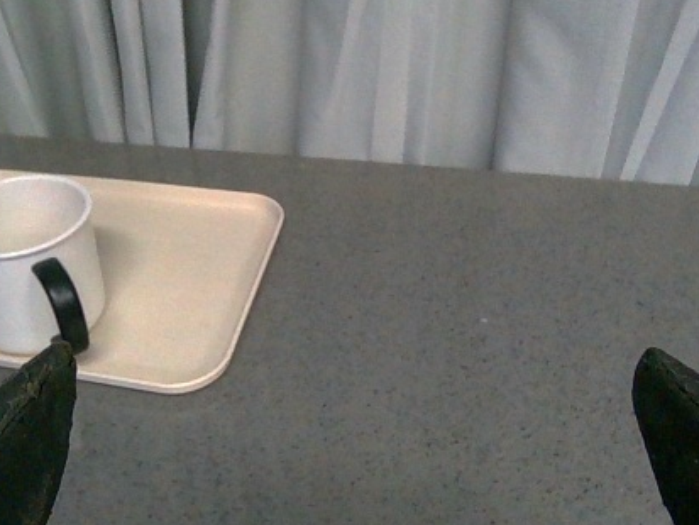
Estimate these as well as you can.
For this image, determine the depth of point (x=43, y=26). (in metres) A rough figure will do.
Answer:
0.63 m.
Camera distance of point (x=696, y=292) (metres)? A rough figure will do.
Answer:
Roughly 0.51 m from the viewpoint.
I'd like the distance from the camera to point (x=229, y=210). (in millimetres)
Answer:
It's about 585 mm away.
